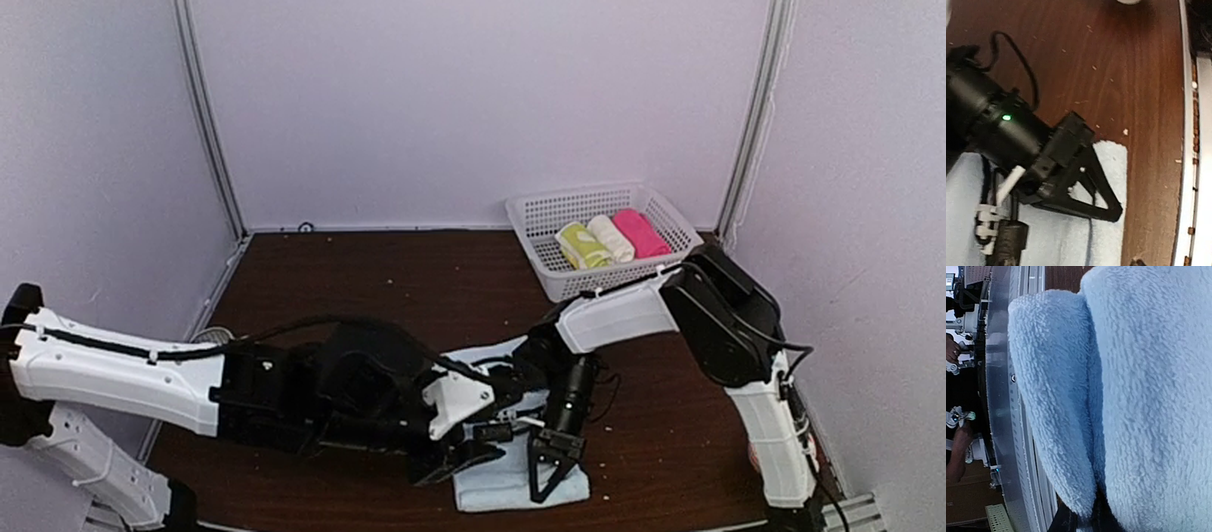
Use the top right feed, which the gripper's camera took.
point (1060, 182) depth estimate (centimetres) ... 21.7
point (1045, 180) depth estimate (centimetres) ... 20.9
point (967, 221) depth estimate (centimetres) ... 28.0
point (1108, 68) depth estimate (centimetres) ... 36.4
